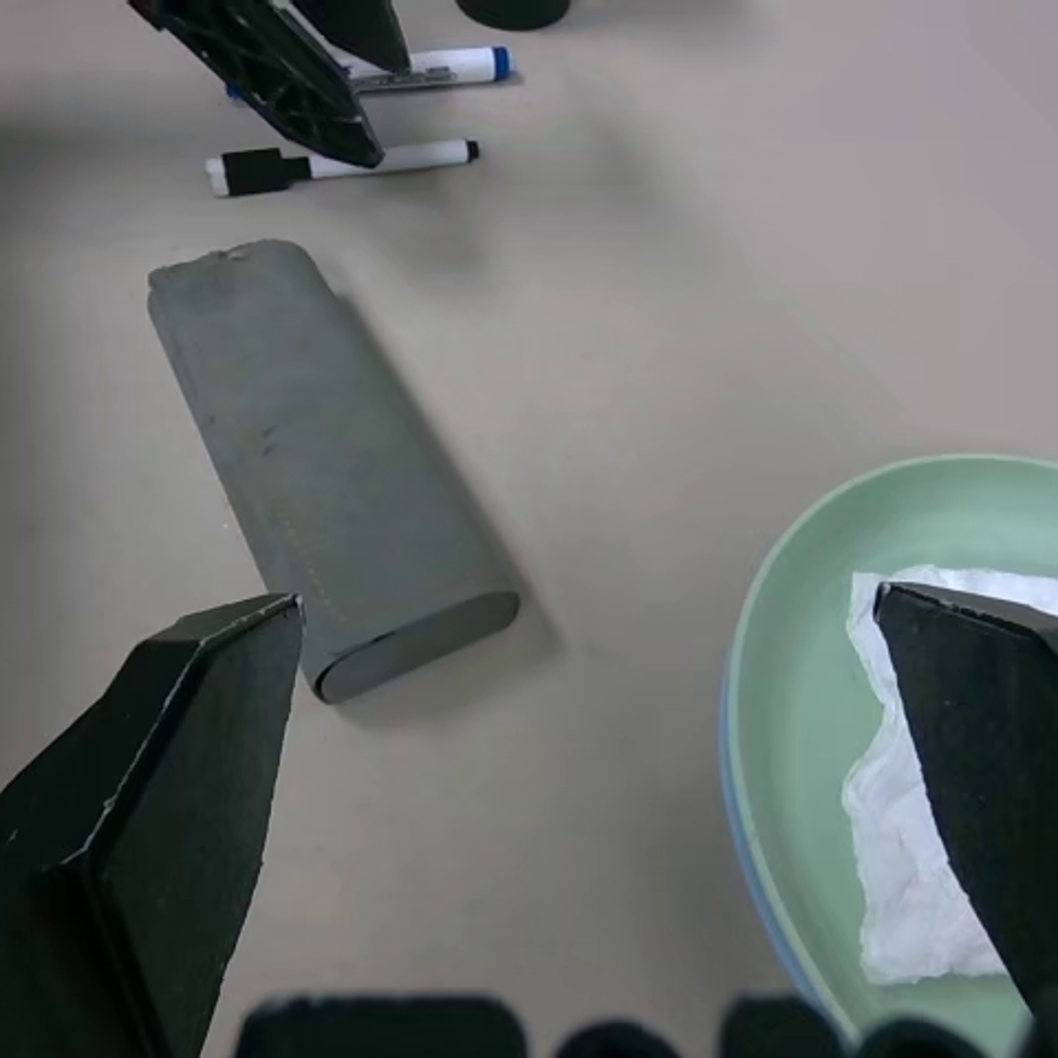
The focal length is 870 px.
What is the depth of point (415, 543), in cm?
24.3
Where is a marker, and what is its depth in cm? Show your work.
Location: (239, 175)
Endpoints: (209, 177), (476, 144)
Size in the image = √((476 - 209)² + (177 - 144)²) = 269 px
Actual size ≈ 10.9 cm
Distance = focal length × actual size / size in the image = 870 × 10.9 / 269 = 35.3 cm
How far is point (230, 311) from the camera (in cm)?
28.9
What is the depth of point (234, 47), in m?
0.259
